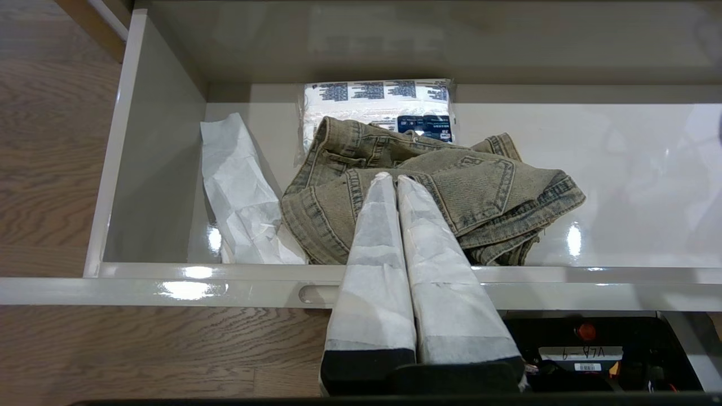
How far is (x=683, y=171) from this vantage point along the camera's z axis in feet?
1.608

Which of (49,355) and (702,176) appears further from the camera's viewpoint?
(49,355)

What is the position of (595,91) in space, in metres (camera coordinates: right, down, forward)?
(0.324, -0.163, 0.513)

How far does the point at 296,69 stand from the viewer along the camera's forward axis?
18.75 inches

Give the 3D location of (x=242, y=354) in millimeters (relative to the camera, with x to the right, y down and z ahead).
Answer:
(-264, 319, 799)

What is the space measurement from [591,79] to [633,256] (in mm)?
242

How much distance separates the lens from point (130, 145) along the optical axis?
35.1 centimetres

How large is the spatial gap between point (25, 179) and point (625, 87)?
1.264 meters

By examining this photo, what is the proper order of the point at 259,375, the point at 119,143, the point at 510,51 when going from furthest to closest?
the point at 259,375 > the point at 510,51 > the point at 119,143

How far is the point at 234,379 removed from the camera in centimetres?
78.7

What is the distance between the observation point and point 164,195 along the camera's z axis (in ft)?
1.343

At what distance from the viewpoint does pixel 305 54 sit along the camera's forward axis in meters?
0.447

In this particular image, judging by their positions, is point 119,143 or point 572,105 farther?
point 572,105

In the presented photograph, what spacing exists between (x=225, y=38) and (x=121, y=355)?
0.746 metres

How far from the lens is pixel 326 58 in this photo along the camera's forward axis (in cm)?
45.4

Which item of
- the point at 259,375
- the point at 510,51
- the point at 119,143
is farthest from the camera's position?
the point at 259,375

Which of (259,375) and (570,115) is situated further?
(259,375)

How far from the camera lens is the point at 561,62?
1.520 feet

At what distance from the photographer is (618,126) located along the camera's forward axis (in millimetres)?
503

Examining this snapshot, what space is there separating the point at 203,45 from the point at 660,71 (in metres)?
0.582

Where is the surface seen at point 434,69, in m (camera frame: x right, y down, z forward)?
(0.092, -0.180, 0.479)

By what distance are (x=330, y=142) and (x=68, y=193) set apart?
33.28 inches

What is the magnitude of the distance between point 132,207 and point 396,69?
344 millimetres
